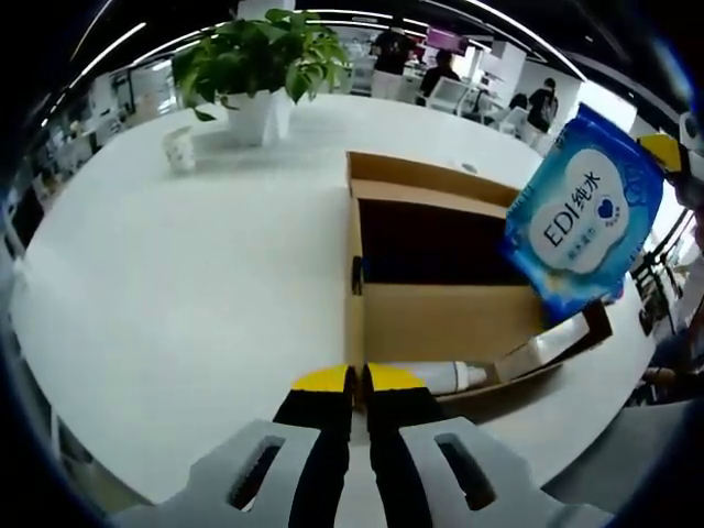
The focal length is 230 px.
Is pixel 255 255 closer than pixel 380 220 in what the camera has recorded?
No

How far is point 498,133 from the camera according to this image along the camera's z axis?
84.6cm

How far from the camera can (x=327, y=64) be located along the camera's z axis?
0.35 meters

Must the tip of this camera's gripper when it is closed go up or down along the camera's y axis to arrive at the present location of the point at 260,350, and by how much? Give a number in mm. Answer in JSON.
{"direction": "down", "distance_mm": 29}

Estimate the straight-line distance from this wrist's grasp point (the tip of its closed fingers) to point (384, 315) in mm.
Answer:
102

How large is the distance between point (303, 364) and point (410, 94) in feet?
10.18

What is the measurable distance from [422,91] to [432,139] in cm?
235.8

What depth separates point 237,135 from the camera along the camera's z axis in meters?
0.40

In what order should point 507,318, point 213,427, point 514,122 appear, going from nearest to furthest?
1. point 213,427
2. point 507,318
3. point 514,122

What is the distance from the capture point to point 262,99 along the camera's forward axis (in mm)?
329

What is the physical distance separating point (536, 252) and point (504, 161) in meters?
0.64

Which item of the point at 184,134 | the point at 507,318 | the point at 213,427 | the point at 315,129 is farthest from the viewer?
the point at 315,129

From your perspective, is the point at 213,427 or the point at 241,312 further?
the point at 241,312

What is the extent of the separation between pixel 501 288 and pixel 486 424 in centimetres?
17.1

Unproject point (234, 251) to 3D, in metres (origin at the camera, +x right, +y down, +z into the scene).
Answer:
(-0.150, -0.015, 0.253)

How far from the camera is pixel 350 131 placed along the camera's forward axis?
51.0 centimetres

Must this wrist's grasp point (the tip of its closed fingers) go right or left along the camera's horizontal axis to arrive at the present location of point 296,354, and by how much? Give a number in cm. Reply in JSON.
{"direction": "left", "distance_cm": 5.4}

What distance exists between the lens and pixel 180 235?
0.26 metres

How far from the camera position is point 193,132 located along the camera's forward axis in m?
0.49

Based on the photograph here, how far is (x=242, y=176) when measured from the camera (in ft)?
1.14

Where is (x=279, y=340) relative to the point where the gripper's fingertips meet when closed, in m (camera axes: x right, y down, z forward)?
(-0.071, 0.020, 0.075)

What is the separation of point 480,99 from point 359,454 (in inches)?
172.23

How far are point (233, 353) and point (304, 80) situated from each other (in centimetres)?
39.1

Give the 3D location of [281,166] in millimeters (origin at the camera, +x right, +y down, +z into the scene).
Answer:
(-140, -174, 376)

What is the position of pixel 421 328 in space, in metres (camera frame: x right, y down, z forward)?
(0.061, 0.063, 0.217)

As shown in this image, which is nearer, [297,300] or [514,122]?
[297,300]

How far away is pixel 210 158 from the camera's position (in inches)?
15.15
